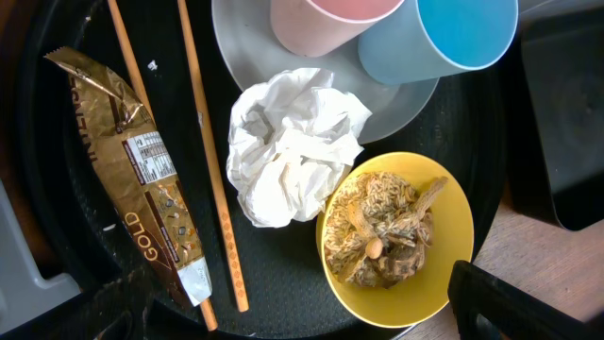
<question>What is the vector from the point where the gripper's fingertips close together to the white tissue? Camera axes: x right, y forward, z up. Unit: inches.</question>
<answer>(-0.1, 3.5, 2.5)</answer>
